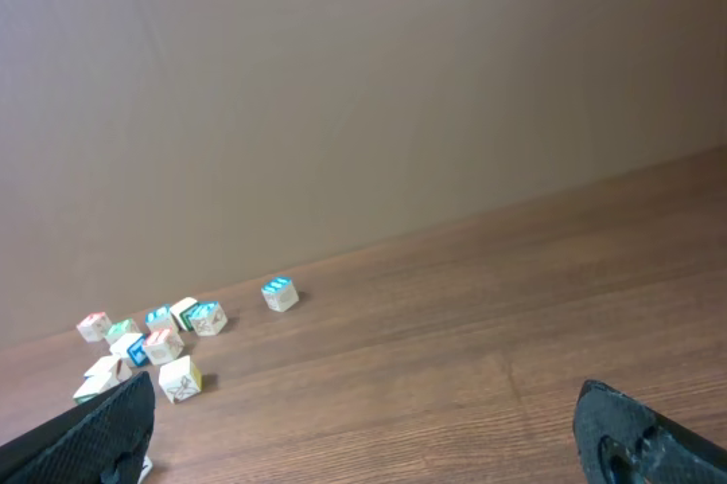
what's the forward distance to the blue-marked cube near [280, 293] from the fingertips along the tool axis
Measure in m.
about 0.382 meters

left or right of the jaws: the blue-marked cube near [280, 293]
left

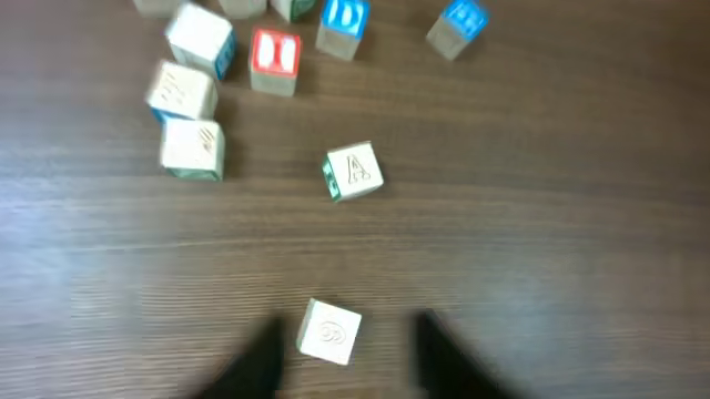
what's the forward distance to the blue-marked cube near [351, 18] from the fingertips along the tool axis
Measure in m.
about 0.214 meters

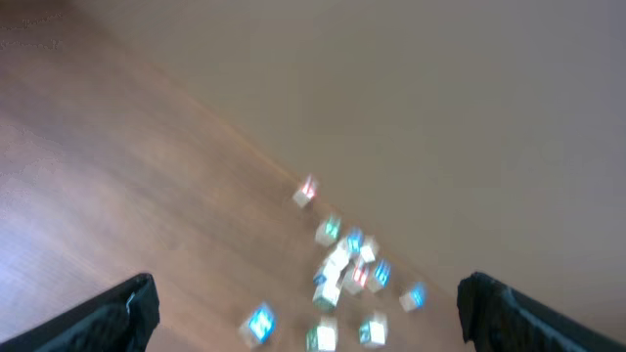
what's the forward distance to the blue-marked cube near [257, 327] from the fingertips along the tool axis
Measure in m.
about 0.203 meters

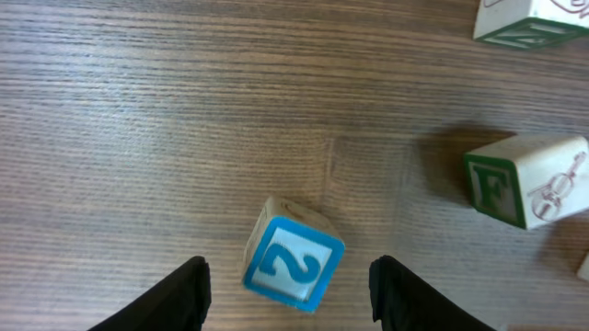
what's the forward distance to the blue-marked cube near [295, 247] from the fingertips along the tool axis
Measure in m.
about 0.010 meters

